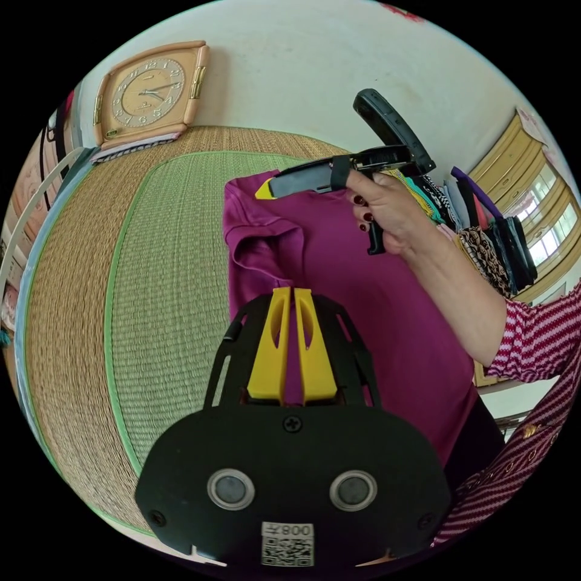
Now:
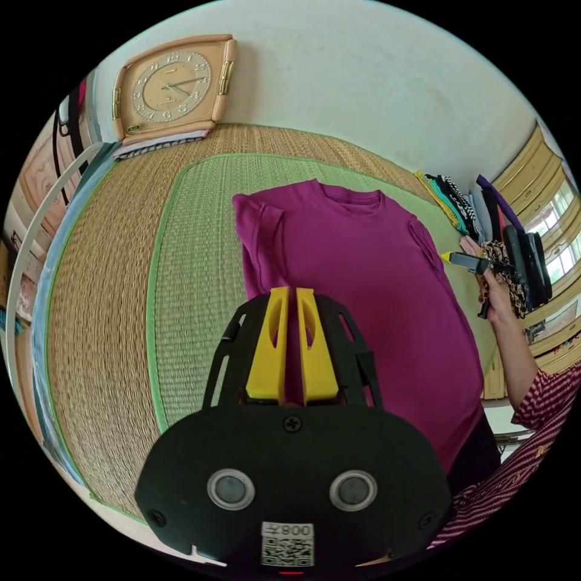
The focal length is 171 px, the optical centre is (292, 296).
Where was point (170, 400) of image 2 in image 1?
[122, 385]
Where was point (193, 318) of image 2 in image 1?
[147, 299]
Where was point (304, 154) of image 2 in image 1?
[270, 150]
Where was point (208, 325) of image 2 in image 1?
[159, 306]
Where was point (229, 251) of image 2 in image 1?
[185, 236]
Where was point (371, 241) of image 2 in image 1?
[334, 224]
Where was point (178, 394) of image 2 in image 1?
[130, 378]
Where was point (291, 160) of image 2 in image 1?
[256, 155]
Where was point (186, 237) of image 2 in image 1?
[148, 226]
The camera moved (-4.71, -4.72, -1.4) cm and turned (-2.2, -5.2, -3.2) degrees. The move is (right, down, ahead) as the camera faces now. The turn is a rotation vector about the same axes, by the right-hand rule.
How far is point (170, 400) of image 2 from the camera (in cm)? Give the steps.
Same point in image 1: (122, 385)
Lens distortion: too large to triangulate
Depth: about 17.7 cm
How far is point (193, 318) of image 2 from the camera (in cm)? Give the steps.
Same point in image 1: (147, 299)
Lens distortion: too large to triangulate
Depth: about 23.0 cm
